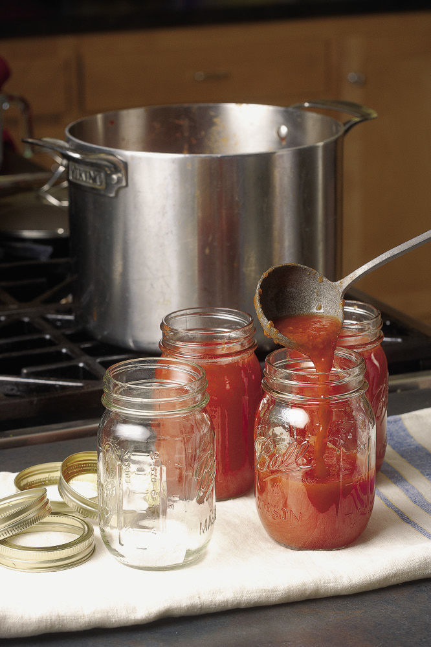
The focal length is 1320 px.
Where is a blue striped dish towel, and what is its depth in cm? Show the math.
Pixel: (408, 472)
Endpoints: (407, 414), (407, 535)
Span in the image = 535 - 414 = 121 px
Physical span ≈ 9.2 cm
Depth = focal length × physical span / span in the image = 1320 × 9.2 / 121 = 100.4 cm
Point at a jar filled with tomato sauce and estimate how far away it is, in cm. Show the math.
Pixel: (314, 451)
Endpoints: (305, 356), (316, 548)
Span in the image = √((316 - 305)² + (548 - 356)²) = 192 px
Physical span ≈ 13.2 cm
Depth = focal length × physical span / span in the image = 1320 × 13.2 / 192 = 90.8 cm
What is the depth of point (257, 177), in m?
1.115
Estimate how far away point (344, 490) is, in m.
0.899
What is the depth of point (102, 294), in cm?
118.7
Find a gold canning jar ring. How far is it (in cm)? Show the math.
Pixel: (74, 471)
Endpoints: (77, 452), (80, 513)
Span in the image = √((80 - 77)² + (513 - 452)²) = 61 px
Physical span ≈ 4.4 cm
Depth = focal length × physical span / span in the image = 1320 × 4.4 / 61 = 95.2 cm
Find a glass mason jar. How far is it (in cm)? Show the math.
Pixel: (156, 463)
Endpoints: (154, 358), (158, 568)
Span in the image = √((158 - 154)² + (568 - 358)²) = 210 px
Physical span ≈ 14.3 cm
Depth = focal length × physical span / span in the image = 1320 × 14.3 / 210 = 89.9 cm
